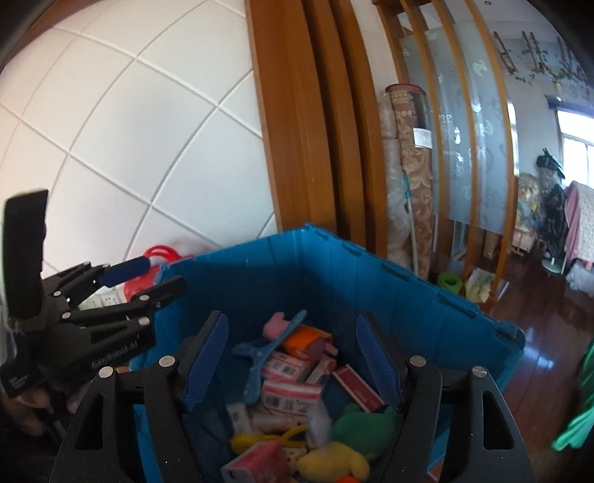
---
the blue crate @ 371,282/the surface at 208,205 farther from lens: surface at 208,205
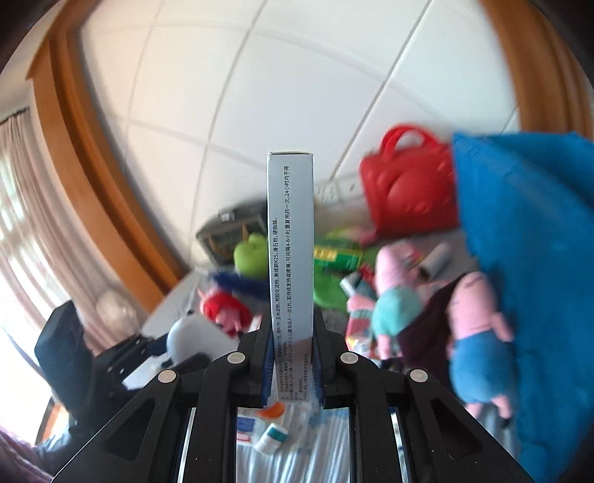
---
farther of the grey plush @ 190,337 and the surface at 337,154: surface at 337,154
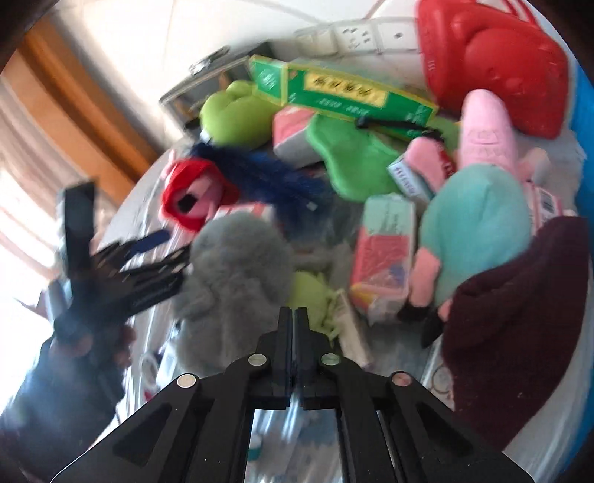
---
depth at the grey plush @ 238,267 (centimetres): 15.4
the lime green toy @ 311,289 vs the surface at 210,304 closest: surface at 210,304
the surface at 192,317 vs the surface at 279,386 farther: surface at 192,317
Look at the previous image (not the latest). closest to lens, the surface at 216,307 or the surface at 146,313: surface at 216,307
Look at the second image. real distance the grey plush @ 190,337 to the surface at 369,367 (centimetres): 17.7
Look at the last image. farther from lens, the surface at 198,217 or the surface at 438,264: surface at 198,217
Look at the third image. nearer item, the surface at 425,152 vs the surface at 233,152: surface at 425,152
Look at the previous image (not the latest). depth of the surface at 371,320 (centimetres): 36.1
